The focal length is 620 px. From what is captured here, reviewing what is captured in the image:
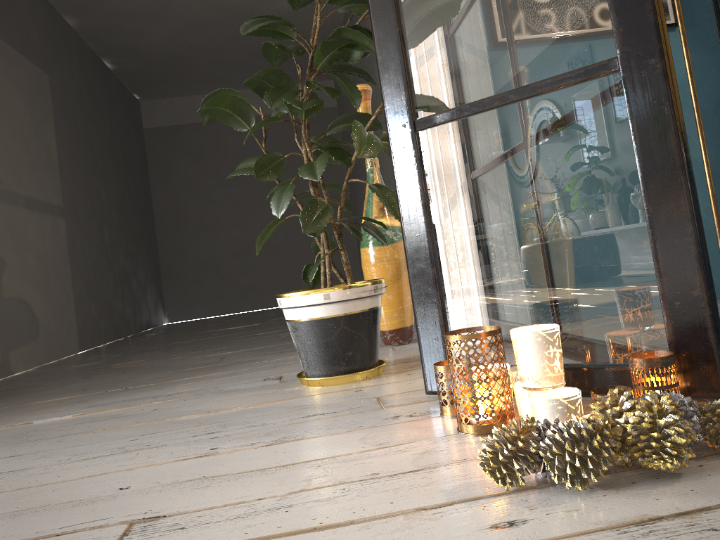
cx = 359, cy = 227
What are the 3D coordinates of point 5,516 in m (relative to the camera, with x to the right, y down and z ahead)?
(-0.61, 0.49, 1.06)

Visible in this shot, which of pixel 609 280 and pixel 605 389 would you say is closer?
pixel 605 389

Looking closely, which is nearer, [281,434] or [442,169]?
[281,434]

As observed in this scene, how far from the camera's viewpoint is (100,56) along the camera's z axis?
6.69 m

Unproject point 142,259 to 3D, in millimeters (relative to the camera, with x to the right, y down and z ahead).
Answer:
(-2569, 381, 7343)

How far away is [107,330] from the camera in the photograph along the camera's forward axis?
5.72 meters

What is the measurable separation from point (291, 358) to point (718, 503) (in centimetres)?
210

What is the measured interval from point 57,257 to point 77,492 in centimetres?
403

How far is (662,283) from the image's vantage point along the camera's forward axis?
117 centimetres

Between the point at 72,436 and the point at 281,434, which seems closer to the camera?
the point at 281,434

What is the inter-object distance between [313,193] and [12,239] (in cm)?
291

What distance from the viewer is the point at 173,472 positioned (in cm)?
120

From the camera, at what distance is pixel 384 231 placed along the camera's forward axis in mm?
2574

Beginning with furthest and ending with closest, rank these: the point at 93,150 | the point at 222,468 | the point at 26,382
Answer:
the point at 93,150
the point at 26,382
the point at 222,468

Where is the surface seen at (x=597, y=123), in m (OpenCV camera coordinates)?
(0.47, -0.21, 1.24)

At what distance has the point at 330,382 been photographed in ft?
6.16

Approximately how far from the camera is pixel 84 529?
0.95m

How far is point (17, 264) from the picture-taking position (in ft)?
13.4

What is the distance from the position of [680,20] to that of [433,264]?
0.94 m

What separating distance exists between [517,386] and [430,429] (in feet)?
0.75

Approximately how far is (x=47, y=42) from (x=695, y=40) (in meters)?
4.81

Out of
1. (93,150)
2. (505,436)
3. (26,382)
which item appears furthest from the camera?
(93,150)

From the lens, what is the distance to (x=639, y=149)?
1.19 meters
